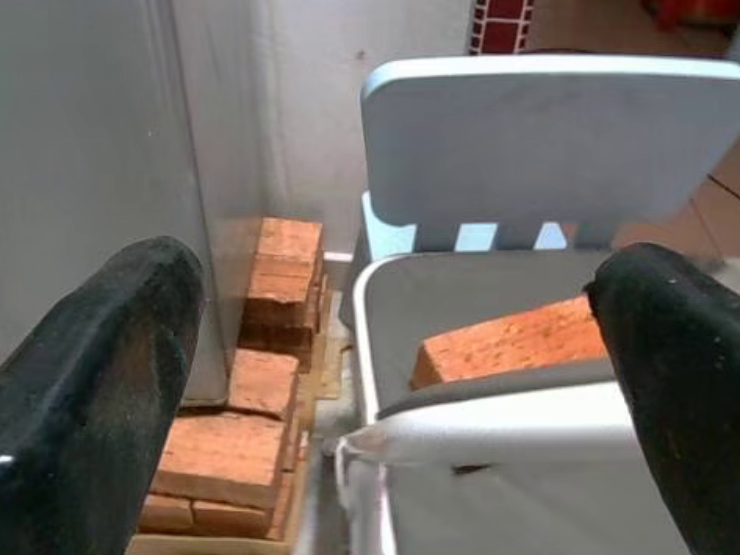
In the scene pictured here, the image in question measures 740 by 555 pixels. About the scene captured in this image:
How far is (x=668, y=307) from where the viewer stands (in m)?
0.083

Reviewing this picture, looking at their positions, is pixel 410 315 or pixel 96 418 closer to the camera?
pixel 96 418

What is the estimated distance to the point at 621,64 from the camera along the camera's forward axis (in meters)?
0.536

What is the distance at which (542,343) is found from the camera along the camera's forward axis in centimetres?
54.4

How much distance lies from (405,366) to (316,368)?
0.470m

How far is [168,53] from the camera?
466 millimetres

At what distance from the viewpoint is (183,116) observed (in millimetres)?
510

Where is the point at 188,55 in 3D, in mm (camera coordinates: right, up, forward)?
(-150, 183, 502)

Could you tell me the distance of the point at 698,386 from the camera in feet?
0.252

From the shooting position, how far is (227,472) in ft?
2.397

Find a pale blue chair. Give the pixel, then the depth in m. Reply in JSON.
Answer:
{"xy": [554, 266], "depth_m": 0.690}

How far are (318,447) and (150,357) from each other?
92.1 centimetres

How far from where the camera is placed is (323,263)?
3.605 ft

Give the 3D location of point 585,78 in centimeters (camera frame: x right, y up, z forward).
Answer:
(18.4, 17.0, 53.3)

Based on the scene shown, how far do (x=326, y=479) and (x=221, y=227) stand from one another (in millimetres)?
446

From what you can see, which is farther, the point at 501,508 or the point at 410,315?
the point at 410,315

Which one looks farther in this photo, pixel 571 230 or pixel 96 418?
pixel 571 230

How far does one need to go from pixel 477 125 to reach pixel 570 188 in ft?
0.446
